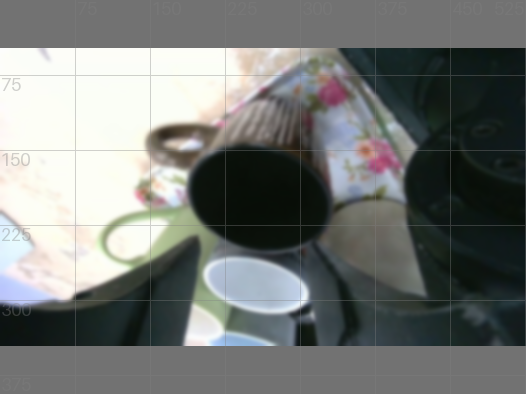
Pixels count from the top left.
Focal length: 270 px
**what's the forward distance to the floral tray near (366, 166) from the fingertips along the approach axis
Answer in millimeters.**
around 65 mm

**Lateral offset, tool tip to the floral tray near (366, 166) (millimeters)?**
right by 80 mm

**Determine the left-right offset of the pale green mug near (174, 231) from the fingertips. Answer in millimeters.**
left by 64 mm

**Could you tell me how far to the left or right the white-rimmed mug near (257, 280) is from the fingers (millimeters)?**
right by 2 mm

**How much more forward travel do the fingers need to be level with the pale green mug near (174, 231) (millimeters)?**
around 39 mm

